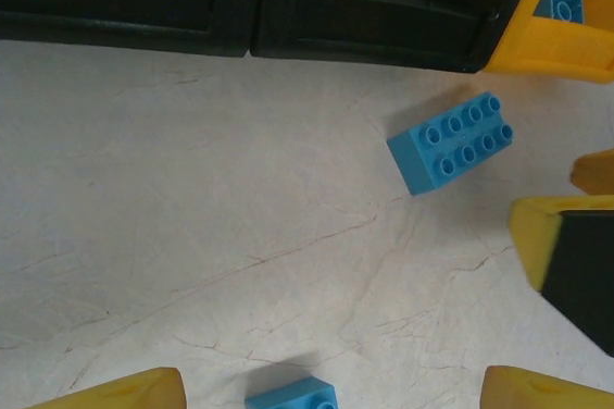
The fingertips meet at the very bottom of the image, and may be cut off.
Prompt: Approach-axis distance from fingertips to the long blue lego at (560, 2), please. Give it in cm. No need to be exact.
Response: roughly 23cm

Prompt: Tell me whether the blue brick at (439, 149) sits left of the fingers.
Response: no

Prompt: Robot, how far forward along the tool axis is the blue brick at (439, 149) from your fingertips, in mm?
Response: roughly 136mm

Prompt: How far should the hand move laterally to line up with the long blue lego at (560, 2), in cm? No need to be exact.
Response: 14cm right

